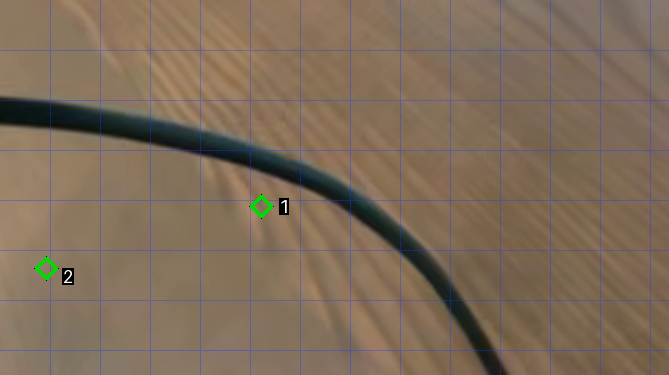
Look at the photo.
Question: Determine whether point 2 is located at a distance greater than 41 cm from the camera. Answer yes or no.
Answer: yes

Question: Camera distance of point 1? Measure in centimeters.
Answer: approximately 50.5 cm

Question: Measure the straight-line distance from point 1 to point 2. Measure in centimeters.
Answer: approximately 16.6 cm

